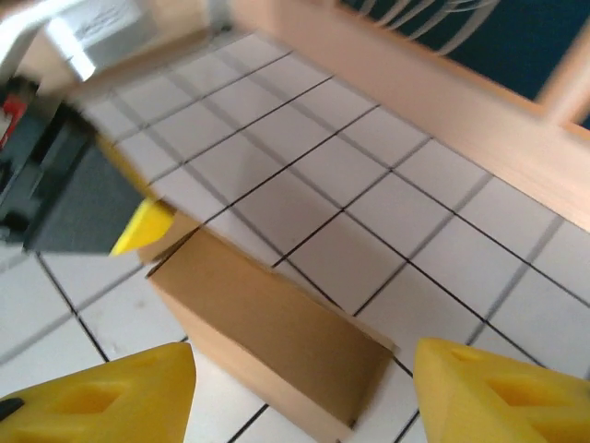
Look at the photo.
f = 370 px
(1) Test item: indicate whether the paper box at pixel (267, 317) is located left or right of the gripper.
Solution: Left, I think.
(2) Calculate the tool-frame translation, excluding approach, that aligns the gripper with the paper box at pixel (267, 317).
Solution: It's 1.8 cm to the left and 6.9 cm down in the gripper's frame.
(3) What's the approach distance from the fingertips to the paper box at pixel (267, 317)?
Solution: About 9.6 cm, forward only.
